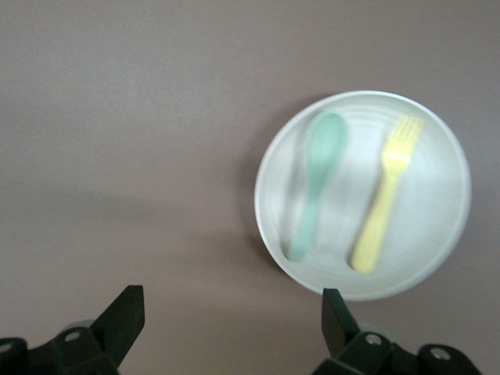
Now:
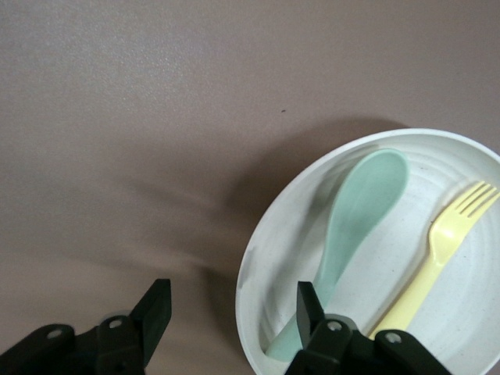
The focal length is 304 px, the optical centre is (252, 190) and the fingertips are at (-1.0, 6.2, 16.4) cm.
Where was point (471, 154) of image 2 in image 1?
[389, 100]
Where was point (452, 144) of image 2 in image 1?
[373, 97]
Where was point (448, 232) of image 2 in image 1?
[394, 155]
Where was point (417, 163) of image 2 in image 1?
[357, 115]
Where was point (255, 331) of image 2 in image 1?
[278, 246]
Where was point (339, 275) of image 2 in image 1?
[320, 197]
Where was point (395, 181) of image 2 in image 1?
[340, 130]
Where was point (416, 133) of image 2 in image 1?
[343, 97]
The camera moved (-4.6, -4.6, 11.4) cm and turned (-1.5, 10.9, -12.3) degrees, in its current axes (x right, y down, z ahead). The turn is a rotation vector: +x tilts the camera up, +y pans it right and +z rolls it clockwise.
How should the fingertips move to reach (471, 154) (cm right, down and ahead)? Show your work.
Match in image 1: (389, 100)
Lens distortion: small
Without the rotation = (389, 100) rotated by (1.5, -10.9, 12.3) degrees = (341, 121)
Disparity in x = 341 - 471 = -130 px
Pixels from centre = 341 - 252 = 89 px
Depth = (focal length * move right - pixels from centre * move ahead) / disparity = (304 * (-4.6) - 89 * 11.4) / (-130) = (-1398.4 - 1014.6) / (-130) = -2413 / (-130) = 18.6 cm
Right of the camera: about 13.6 cm
Down from the camera: about -2.3 cm
Offset = (right, down, depth) - fingertips = (13.6, -2.3, 18.6) - (-1.0, 6.2, 16.4) = (14.6, -8.5, 2.2) cm
If I closed now, would that point be between the fingertips? no
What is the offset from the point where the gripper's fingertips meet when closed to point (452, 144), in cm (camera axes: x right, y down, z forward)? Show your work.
Match in image 1: (373, 97)
Lens distortion: small
Without the rotation = (373, 97) rotated by (1.5, -10.9, 12.3) degrees = (328, 115)
Disparity in x = 328 - 452 = -124 px
Pixels from centre = 328 - 252 = 76 px
Depth = (focal length * move right - pixels from centre * move ahead) / disparity = (304 * (-4.6) - 76 * 11.4) / (-124) = (-1398.4 - 866.4) / (-124) = -2264.8 / (-124) = 18.3 cm
Right of the camera: about 12.2 cm
Down from the camera: about -2.8 cm
Offset = (right, down, depth) - fingertips = (12.2, -2.8, 18.3) - (-1.0, 6.2, 16.4) = (13.2, -9.0, 1.9) cm
If I closed now, would that point be between the fingertips? no
